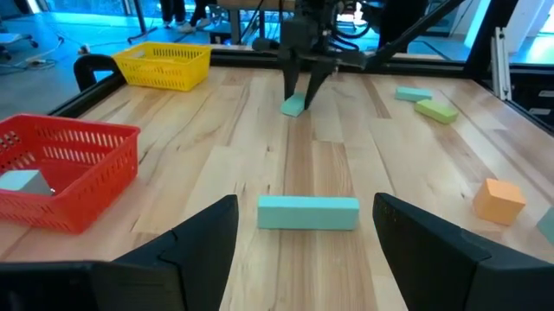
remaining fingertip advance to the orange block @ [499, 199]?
14.0 cm

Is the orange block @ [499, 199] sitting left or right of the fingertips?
right

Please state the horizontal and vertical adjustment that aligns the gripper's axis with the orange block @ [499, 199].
19.9 cm right / 7.3 cm down

